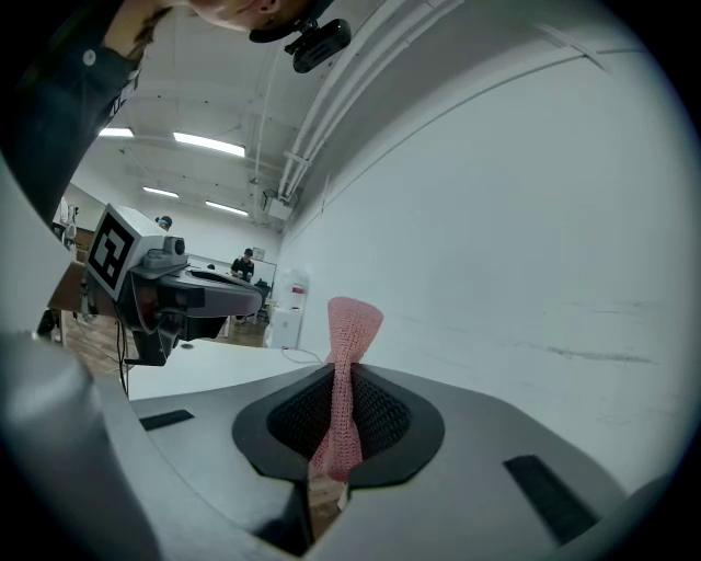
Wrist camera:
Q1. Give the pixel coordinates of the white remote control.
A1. Can't see any white remote control

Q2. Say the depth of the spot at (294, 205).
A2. 3201 mm

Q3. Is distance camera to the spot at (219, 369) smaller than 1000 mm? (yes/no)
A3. Yes

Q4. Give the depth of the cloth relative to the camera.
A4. 114 mm

